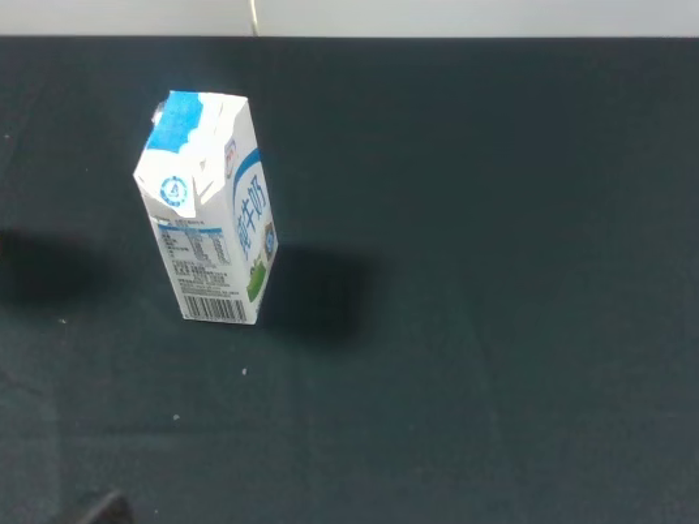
depth at the small white gable-top carton at pixel (x=204, y=209):
0.38 meters
the small white gable-top carton at pixel (x=204, y=209) actual length:
0.13 meters
